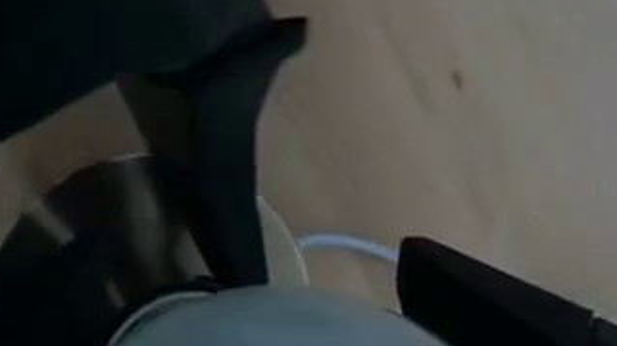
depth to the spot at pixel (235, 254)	14 cm
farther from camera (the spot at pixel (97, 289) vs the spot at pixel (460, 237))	The spot at pixel (460, 237)
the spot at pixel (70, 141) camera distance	19 cm
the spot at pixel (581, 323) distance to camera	8 cm
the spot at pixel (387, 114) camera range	21 cm
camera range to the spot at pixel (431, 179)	22 cm
